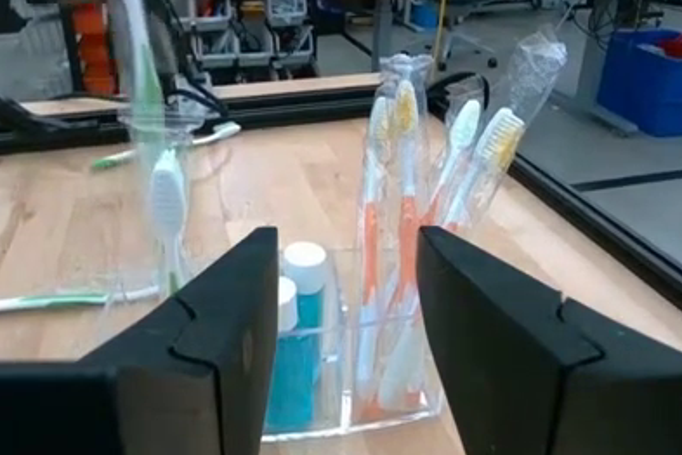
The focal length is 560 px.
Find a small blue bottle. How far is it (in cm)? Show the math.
Position in the image: (302, 254)
Edge pixels: (302, 241), (319, 374)
Apparent size = sqrt((319 - 302)**2 + (374 - 241)**2) = 134 px
Physical size ~ 7.2 cm
Depth = focal length * physical size / apparent size = 560 * 7.2 / 134 = 30.1 cm
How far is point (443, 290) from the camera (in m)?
0.09
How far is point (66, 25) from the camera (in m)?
2.65
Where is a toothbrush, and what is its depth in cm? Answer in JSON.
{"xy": [226, 131], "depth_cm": 69.2}
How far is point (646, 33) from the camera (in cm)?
290.2
